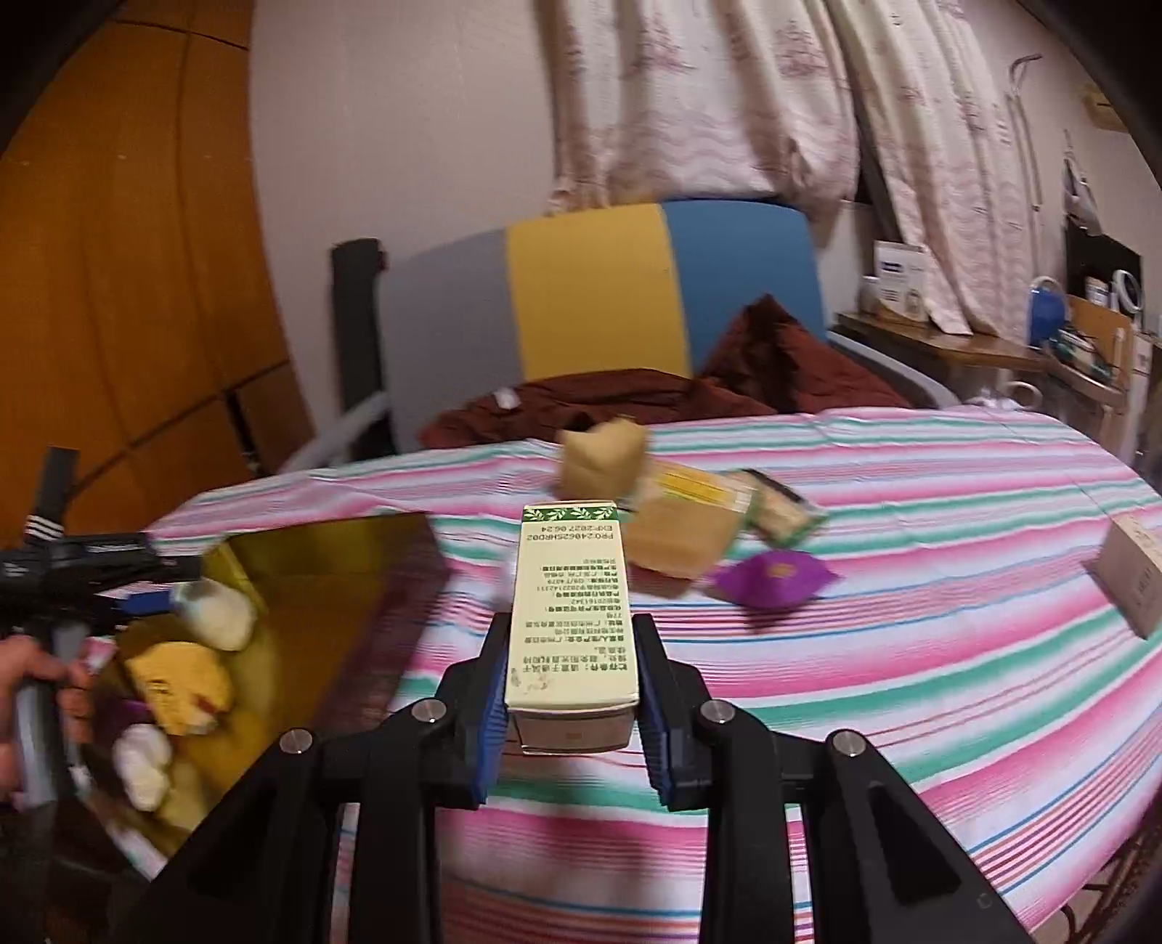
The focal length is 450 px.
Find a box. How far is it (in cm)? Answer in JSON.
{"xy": [571, 683], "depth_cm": 9.3}
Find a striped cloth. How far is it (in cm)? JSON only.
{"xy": [901, 653], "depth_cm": 19.0}
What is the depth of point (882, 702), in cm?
16.9
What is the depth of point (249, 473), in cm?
108.9
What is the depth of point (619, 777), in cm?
16.9
